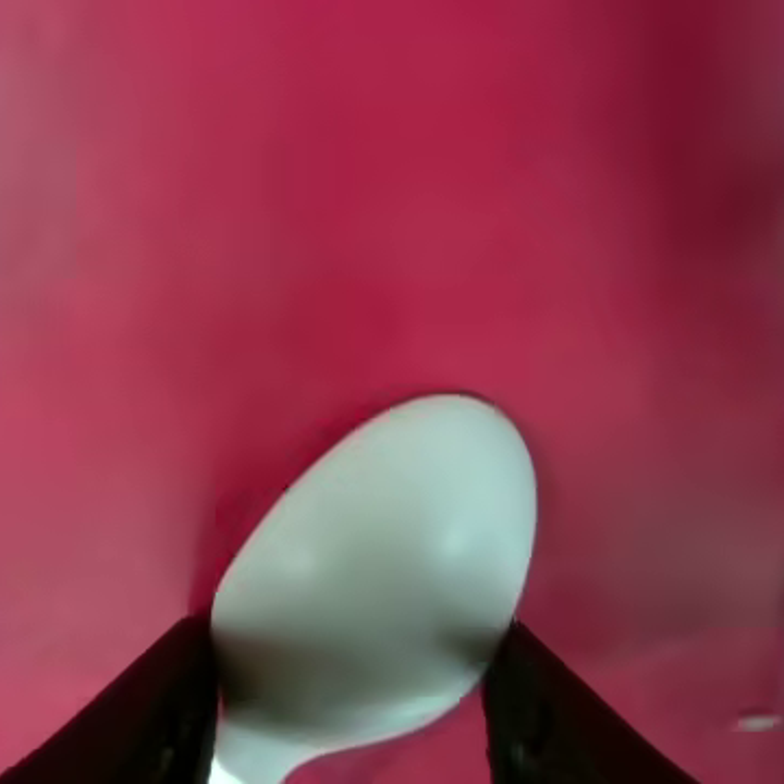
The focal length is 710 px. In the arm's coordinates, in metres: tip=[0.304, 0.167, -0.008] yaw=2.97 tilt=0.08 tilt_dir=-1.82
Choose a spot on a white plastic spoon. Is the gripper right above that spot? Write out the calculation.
White plastic spoon: at (371, 584)
Where the gripper would land: (347, 648)
Offset right in the image ≈ 0.003 m
Offset up in the image ≈ 0.014 m
Image right, in the arm's axes = (cos(yaw), sin(yaw)) = (cos(2.97), sin(2.97)) = (-0.985, 0.171)
Image up, in the arm's axes = (-sin(yaw), cos(yaw)) = (-0.171, -0.985)
Move = offset right · image right + offset up · image up = 0.003 · (-0.985, 0.171) + 0.014 · (-0.171, -0.985) = (-0.005, -0.013) m
Goal = tip + move = (0.304, 0.167) + (-0.005, -0.013) = (0.299, 0.154) m
Length of the move = √((-0.005)² + (-0.013)²) = 0.014 m
Lined up (within 0.02 m)? 0.014 < 0.02, so yes
